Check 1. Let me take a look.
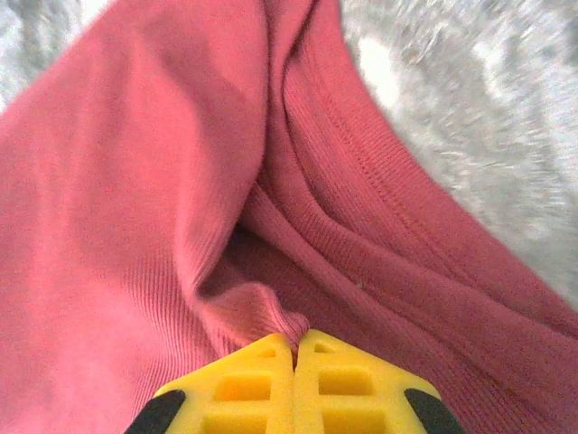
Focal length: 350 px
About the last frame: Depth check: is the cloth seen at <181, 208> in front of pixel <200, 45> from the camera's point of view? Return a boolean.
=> True
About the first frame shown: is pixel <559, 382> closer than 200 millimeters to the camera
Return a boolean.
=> True
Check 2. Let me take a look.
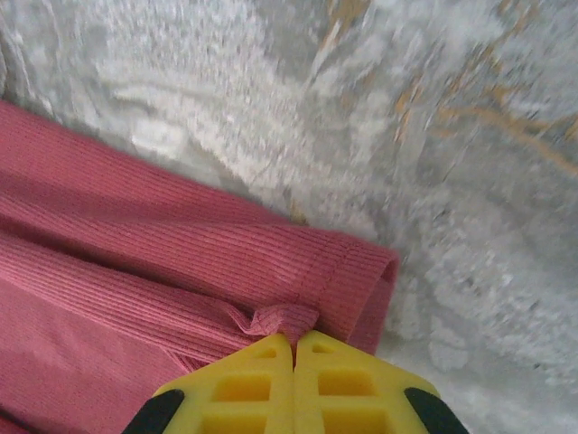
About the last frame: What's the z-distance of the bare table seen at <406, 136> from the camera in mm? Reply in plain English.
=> Its depth is about 110 millimeters.
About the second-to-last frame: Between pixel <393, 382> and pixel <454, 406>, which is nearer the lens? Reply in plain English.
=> pixel <393, 382>
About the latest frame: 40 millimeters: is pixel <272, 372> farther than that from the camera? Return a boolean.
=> True
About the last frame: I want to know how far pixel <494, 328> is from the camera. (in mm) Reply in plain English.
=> Its depth is about 106 millimeters.
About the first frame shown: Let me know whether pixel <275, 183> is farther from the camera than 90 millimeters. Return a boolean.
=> True
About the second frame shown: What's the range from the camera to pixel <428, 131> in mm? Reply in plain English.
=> About 108 millimeters from the camera.
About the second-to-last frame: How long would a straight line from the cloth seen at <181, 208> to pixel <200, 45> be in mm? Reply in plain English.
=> Roughly 83 millimeters in a straight line.
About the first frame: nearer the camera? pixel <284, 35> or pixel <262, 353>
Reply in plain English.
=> Going with pixel <262, 353>.
